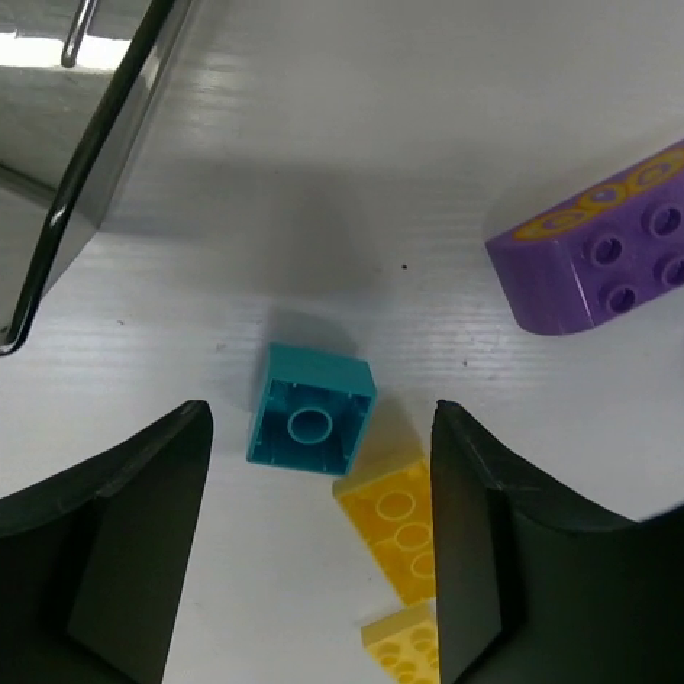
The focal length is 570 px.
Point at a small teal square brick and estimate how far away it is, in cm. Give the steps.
Position in the image: (318, 394)
Opposite edges: (302, 469), (326, 352)
Span in pixels = sqrt((326 - 302)**2 + (469 - 352)**2) = 119 px
Real span ~ 3.6 cm
Depth = focal length * real span / span in pixels = 570 * 3.6 / 119 = 17.2 cm
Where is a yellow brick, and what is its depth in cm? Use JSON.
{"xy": [386, 499], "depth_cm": 18.2}
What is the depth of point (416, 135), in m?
0.15
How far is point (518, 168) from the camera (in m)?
0.16
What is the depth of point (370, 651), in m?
0.24
